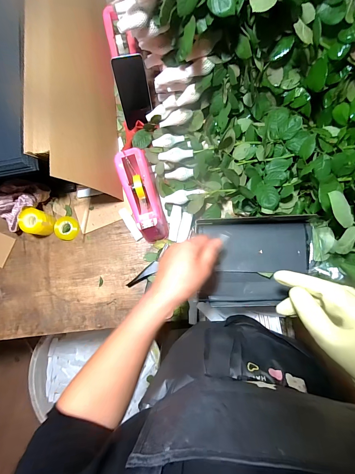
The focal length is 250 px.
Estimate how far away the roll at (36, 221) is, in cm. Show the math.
Edge pixels: (17, 221), (55, 221)
Real span ≈ 9.3 cm
Apparent span = 55 − 17 = 38 px
Distance from the camera = focal length × real span ÷ apparent span = 250 × 9.3 ÷ 38 = 61.2 cm
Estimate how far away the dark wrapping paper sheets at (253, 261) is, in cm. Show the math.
Edge pixels: (196, 231), (311, 231)
Real span ≈ 21.1 cm
Apparent span = 311 − 196 = 115 px
Distance from the camera = focal length × real span ÷ apparent span = 250 × 21.1 ÷ 115 = 45.9 cm
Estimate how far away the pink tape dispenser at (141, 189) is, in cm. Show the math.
Edge pixels: (126, 149), (159, 240)
Real span ≈ 22.0 cm
Apparent span = √((159 − 126)² + (240 − 149)²) = 97 px
Distance from the camera = focal length × real span ÷ apparent span = 250 × 22.0 ÷ 97 = 56.7 cm
